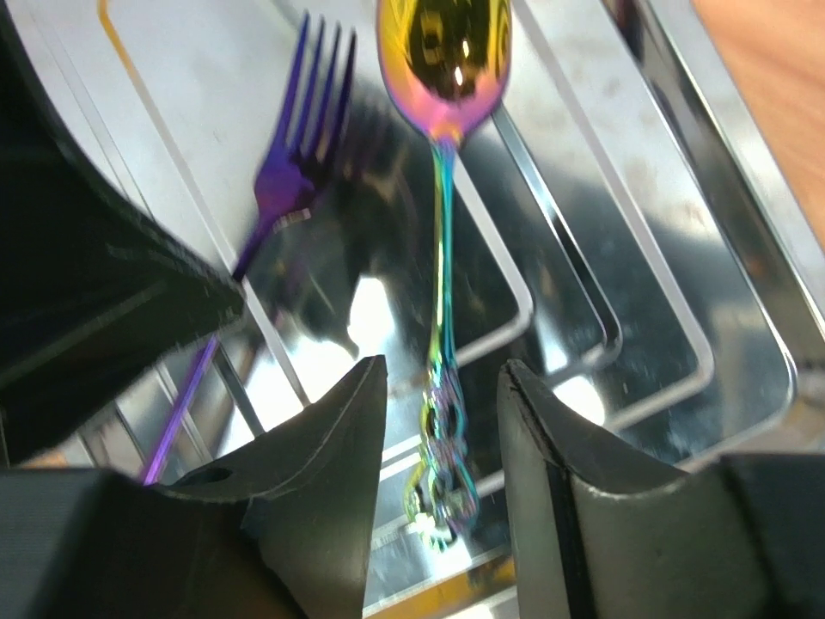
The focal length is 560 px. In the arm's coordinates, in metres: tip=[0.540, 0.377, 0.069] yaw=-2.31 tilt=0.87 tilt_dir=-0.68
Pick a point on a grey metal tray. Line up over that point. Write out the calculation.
Grey metal tray: at (644, 280)
Going straight down, the gripper lands at: (450, 356)
Error right in the picture ≈ 0.066 m
Error up in the picture ≈ 0.026 m
Picture right, in the arm's axes = (cos(yaw), sin(yaw)) = (cos(-2.31), sin(-2.31)) = (-0.674, -0.739)
Picture up, in the arm's axes = (-sin(yaw), cos(yaw)) = (0.739, -0.674)
Move = error right * picture right + error up * picture up = 0.066 * (-0.674, -0.739) + 0.026 * (0.739, -0.674) = (-0.025, -0.066) m
New position = tip + move = (0.540, 0.377) + (-0.025, -0.066) = (0.515, 0.311) m
Distance to move = sqrt((-0.025)^2 + (-0.066)^2) = 0.071 m
Lined up to begin with (within 0.02 m)? 0.071 >= 0.02, so no
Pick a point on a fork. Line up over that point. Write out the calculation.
Fork: at (297, 166)
Going straight down, the gripper lands at: (450, 356)
Error right in the picture ≈ -0.047 m
Error up in the picture ≈ 0.064 m
Picture right, in the arm's axes = (cos(yaw), sin(yaw)) = (cos(-2.31), sin(-2.31)) = (-0.674, -0.739)
Picture up, in the arm's axes = (-sin(yaw), cos(yaw)) = (0.739, -0.674)
Move = error right * picture right + error up * picture up = -0.047 * (-0.674, -0.739) + 0.064 * (0.739, -0.674) = (0.079, -0.008) m
New position = tip + move = (0.540, 0.377) + (0.079, -0.008) = (0.619, 0.369) m
Distance to move = sqrt(0.079^2 + (-0.008)^2) = 0.079 m
Lined up to begin with (within 0.02 m)? 0.079 >= 0.02, so no
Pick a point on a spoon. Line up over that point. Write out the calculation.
Spoon: at (443, 37)
Going straight down, the gripper lands at: (450, 356)
Error right in the picture ≈ 0.000 m
Error up in the picture ≈ 0.100 m
Picture right, in the arm's axes = (cos(yaw), sin(yaw)) = (cos(-2.31), sin(-2.31)) = (-0.674, -0.739)
Picture up, in the arm's axes = (-sin(yaw), cos(yaw)) = (0.739, -0.674)
Move = error right * picture right + error up * picture up = 0.000 * (-0.674, -0.739) + 0.100 * (0.739, -0.674) = (0.074, -0.067) m
New position = tip + move = (0.540, 0.377) + (0.074, -0.067) = (0.614, 0.310) m
Distance to move = sqrt(0.074^2 + (-0.067)^2) = 0.100 m
Lined up to begin with (within 0.02 m)? 0.100 >= 0.02, so no
